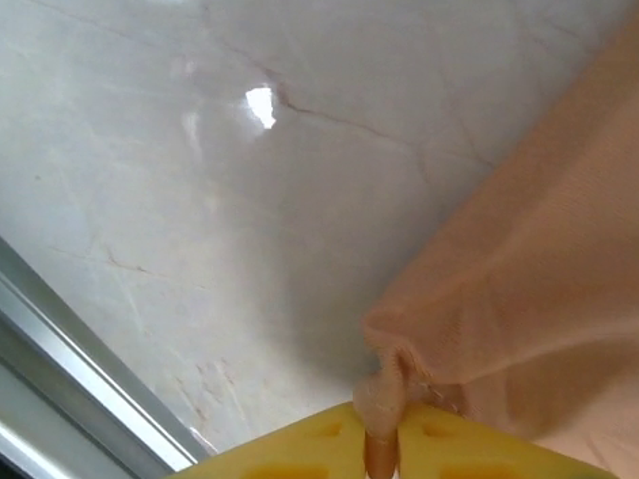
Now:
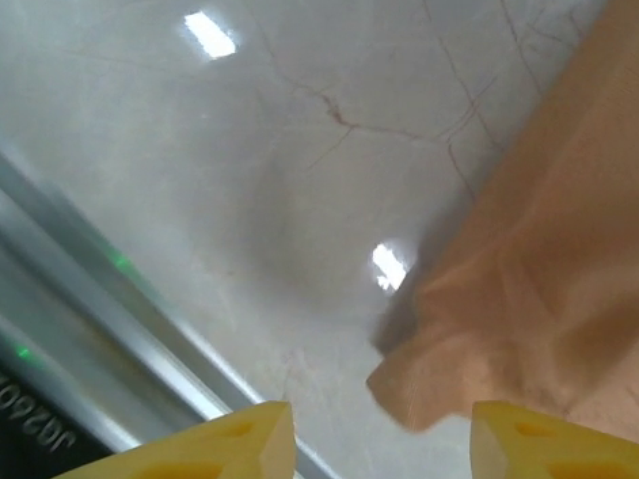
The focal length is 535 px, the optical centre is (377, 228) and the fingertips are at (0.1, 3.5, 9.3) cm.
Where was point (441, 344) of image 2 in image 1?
[379, 378]
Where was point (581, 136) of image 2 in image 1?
[586, 159]
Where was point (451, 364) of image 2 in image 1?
[389, 399]
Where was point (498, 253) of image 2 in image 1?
[467, 283]
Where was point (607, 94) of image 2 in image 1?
[624, 113]
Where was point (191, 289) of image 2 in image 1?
[87, 282]
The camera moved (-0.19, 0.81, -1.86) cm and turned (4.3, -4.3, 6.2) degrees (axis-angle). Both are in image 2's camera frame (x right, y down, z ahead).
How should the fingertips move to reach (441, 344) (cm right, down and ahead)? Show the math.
Match in image 1: (379, 378)
Lens distortion: small
With the camera's turn undone = (379, 378) rotated by (-4.3, 4.3, -6.2) degrees = (439, 420)
Parallax in y = 420 - 344 = 76 px
Pixels from centre = 420 - 228 = 192 px
Depth = (focal length · move down - pixels from centre · move ahead) / parallax = (535 · 0.81 - 192 · (-1.86)) / 76 = (433.35 - (-357.12)) / 76 = 790.47 / 76 = 10.4 cm
Right of the camera = (x - centre x) · depth / focal length = (441 - 377) · 10.4 / 535 = 1.2 cm
Down from the camera = (y - centre y) · depth / focal length = (344 - 228) · 10.4 / 535 = 2.3 cm
From the fingertips = (right, down, depth) - fingertips = (1.2, 2.3, 10.4) - (0.1, 3.5, 9.3) = (1.1, -1.2, 1.1) cm
Between the fingers? no
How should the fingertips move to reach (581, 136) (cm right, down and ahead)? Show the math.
Match in image 1: (586, 159)
Lens distortion: small
With the camera's turn undone = (586, 159) rotated by (-4.3, 4.3, -6.2) degrees = (625, 173)
Parallax in x = 625 - 581 = 44 px
Pixels from centre = 625 - 377 = 248 px
Depth = (focal length · move right - pixels from centre · move ahead) / parallax = (535 · (-0.19) - 248 · (-1.86)) / 44 = (-101.65 - (-461.28)) / 44 = 359.63 / 44 = 8.2 cm
Right of the camera = (x - centre x) · depth / focal length = (581 - 377) · 8.2 / 535 = 3.1 cm
Down from the camera = (y - centre y) · depth / focal length = (136 - 228) · 8.2 / 535 = -1.4 cm
From the fingertips = (right, down, depth) - fingertips = (3.1, -1.4, 8.2) - (0.1, 3.5, 9.3) = (3.0, -4.9, -1.1) cm
Between the fingers? no
